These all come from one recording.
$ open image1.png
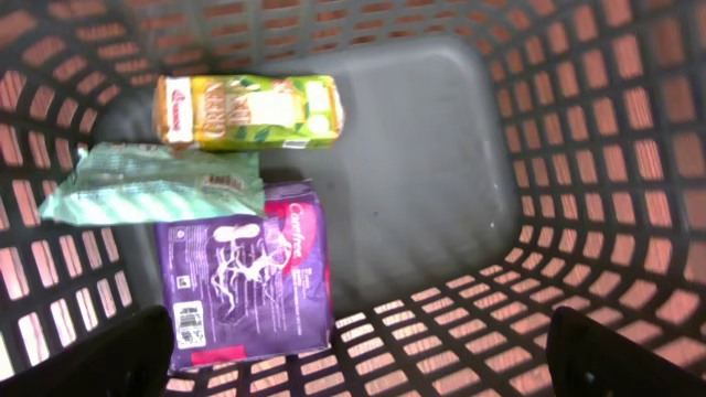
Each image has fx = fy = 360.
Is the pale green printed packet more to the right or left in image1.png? Left
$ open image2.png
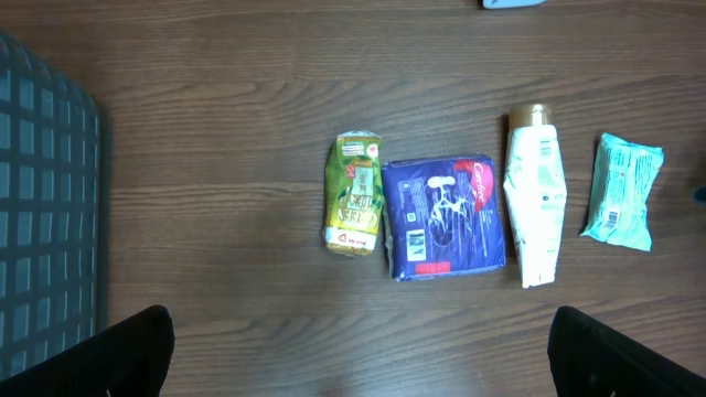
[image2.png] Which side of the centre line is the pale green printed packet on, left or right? Right
